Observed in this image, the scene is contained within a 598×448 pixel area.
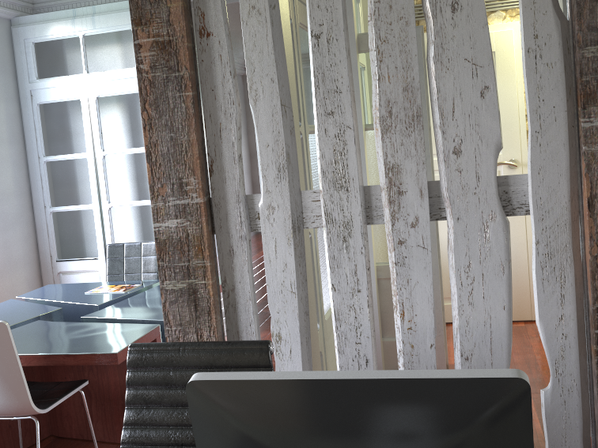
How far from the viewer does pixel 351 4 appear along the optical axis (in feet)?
13.8

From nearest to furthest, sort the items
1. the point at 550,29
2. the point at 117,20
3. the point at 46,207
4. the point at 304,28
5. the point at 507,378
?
the point at 507,378, the point at 550,29, the point at 304,28, the point at 117,20, the point at 46,207

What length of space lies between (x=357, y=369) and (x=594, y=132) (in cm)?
97

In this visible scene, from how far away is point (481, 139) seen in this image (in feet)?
6.57

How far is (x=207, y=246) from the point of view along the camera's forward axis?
2181mm

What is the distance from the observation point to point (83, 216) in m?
6.24

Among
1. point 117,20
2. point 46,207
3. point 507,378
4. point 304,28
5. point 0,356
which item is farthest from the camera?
point 46,207

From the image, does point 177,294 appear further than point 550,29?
Yes

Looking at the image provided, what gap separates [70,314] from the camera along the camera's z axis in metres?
4.49

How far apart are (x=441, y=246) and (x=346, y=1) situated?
218 cm

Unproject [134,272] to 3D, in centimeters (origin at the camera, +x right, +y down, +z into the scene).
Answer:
(-121, 35, 515)

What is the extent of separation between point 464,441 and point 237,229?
4.39ft

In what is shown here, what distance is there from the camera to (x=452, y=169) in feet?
6.66

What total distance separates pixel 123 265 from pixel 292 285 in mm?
3249

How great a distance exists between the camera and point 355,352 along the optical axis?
217cm

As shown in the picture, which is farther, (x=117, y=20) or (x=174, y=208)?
(x=117, y=20)

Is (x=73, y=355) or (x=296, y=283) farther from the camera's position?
(x=73, y=355)

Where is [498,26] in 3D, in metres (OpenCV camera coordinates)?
(1.49, -1.48, 5.21)

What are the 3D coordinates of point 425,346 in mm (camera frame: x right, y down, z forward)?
(380, 367, 2117)

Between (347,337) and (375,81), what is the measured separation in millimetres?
781

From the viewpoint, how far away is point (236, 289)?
2222 mm

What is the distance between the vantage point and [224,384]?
1.02m

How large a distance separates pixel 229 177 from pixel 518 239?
3740mm
